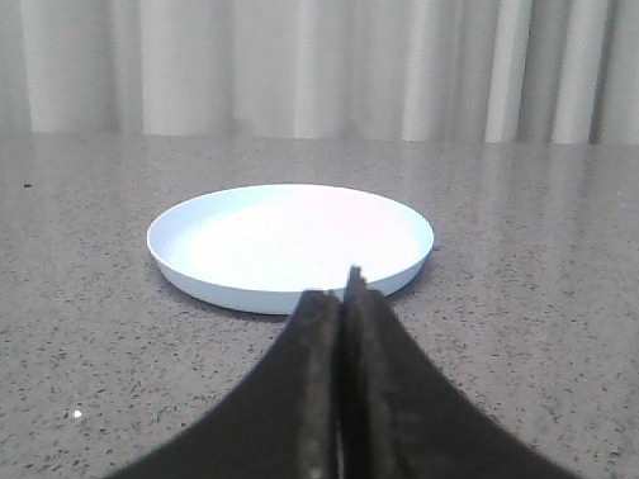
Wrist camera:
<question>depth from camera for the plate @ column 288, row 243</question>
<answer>The camera is 43.8 centimetres from the plate @ column 288, row 243.</answer>
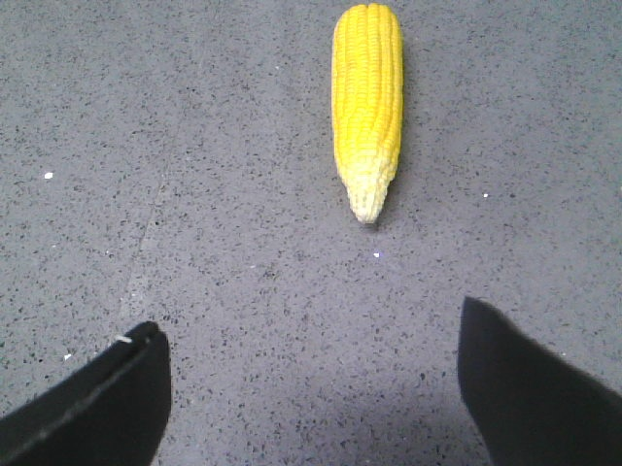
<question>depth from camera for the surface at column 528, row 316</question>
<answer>The camera is 27.5 centimetres from the surface at column 528, row 316.</answer>
